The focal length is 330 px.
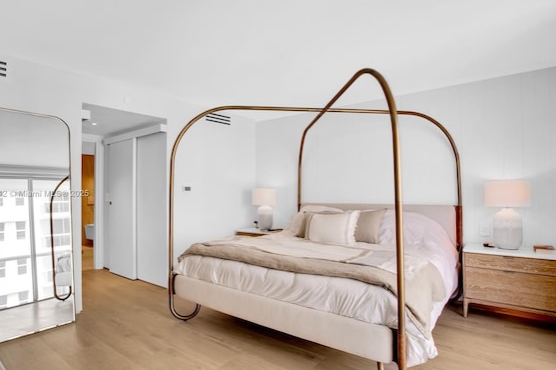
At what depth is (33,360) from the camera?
236 centimetres

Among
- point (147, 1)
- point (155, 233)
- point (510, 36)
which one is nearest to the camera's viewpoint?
point (147, 1)

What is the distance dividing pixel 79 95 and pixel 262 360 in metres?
3.03

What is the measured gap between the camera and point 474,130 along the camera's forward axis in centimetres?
353

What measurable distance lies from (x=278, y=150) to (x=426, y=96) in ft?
7.21

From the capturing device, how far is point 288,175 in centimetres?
501

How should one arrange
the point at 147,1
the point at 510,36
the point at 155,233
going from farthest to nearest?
the point at 155,233 → the point at 510,36 → the point at 147,1

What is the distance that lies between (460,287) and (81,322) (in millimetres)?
3743

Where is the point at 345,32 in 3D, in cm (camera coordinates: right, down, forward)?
(52, -117, 257)

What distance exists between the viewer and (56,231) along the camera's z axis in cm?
312

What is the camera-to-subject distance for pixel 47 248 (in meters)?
3.06

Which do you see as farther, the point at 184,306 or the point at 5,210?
the point at 184,306

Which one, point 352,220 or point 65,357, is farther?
point 352,220

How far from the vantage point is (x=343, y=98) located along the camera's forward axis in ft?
14.0

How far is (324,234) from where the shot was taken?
3.42m

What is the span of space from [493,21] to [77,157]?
12.5 ft

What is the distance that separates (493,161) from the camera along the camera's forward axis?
3.40 m

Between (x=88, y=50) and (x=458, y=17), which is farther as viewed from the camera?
(x=88, y=50)

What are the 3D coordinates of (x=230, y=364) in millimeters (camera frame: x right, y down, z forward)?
(-332, 1244, 2262)

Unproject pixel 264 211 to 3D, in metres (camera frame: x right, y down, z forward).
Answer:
(-0.20, 0.39, 4.80)

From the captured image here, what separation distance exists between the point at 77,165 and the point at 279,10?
248 cm

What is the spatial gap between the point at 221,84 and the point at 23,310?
2.87 m

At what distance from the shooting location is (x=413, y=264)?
93.5 inches
